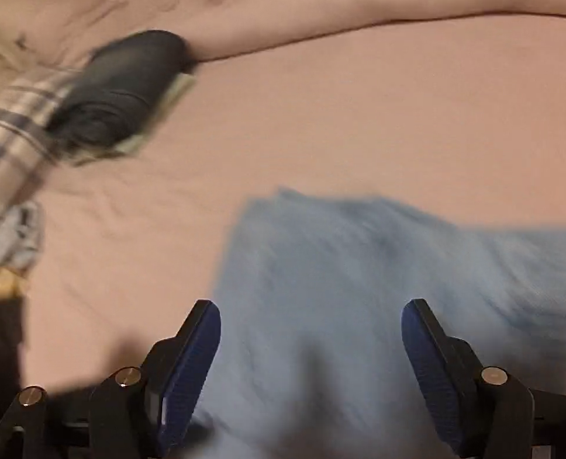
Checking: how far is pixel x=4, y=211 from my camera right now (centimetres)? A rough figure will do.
I'd say 55 centimetres.
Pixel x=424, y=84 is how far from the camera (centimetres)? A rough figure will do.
I'd say 31 centimetres.
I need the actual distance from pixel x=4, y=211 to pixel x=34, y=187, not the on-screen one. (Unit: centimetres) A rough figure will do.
~8 centimetres
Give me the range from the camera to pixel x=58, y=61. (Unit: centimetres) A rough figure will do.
Close to 70 centimetres.
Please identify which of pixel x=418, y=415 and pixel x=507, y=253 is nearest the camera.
Pixel x=418, y=415 is closer.
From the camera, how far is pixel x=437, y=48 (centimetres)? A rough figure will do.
Close to 33 centimetres.
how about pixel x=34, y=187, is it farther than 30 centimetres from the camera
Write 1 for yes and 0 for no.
1
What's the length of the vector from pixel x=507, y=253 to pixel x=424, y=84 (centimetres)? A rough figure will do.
I'd say 20 centimetres.
